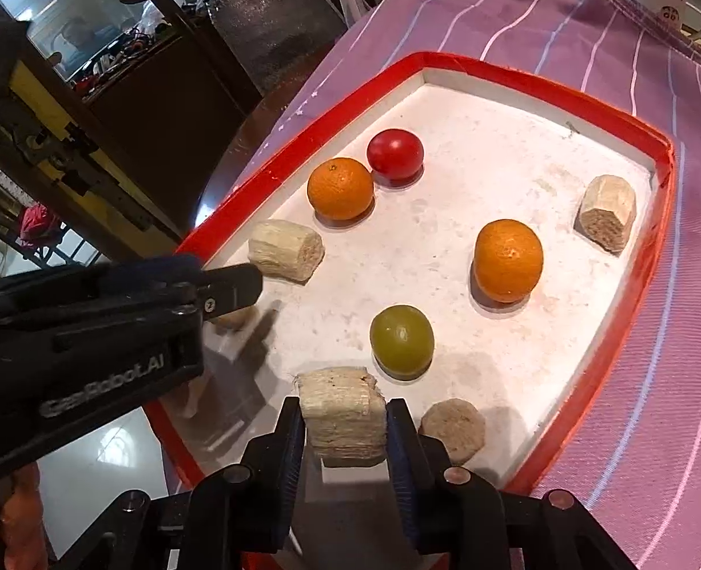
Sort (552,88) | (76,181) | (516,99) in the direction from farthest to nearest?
1. (76,181)
2. (516,99)
3. (552,88)

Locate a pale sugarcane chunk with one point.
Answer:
(341, 415)

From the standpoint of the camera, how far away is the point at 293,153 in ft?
0.691

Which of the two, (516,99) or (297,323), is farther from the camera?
(516,99)

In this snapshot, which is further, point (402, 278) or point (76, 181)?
point (76, 181)

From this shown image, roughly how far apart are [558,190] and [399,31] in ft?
0.734

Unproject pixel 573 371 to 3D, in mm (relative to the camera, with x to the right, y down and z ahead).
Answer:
(93, 33, 121)

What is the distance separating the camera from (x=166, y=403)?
161 millimetres

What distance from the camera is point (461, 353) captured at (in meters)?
0.140

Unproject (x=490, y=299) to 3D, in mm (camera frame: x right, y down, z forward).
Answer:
(62, 5, 148)

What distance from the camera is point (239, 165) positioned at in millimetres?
321

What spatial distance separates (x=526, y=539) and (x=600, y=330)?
103 millimetres

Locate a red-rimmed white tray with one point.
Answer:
(666,190)

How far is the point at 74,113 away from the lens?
68.6 cm

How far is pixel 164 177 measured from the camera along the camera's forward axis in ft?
3.280

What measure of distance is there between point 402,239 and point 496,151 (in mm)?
87

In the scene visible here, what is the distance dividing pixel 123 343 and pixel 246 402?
103mm

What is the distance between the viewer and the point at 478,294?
0.151 m

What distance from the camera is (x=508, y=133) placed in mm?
197
